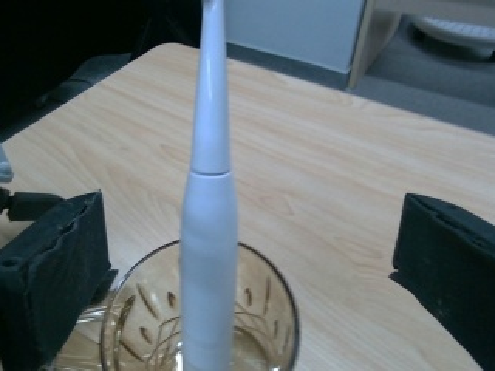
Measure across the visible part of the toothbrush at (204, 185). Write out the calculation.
Physical size: about 1.8 cm
Endpoints: (186, 185), (234, 185)
Size in pixels = 234 - 186 = 48 px
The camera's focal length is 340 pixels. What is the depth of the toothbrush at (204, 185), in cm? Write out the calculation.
Depth = focal length * physical size / size in pixels = 340 * 1.8 / 48 = 12.8 cm
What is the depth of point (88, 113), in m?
0.399
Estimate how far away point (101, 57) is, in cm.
152.0
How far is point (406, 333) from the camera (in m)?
0.215
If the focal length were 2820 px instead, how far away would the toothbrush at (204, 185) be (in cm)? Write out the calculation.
Depth = focal length * physical size / size in pixels = 2820 * 1.8 / 48 = 105.8 cm
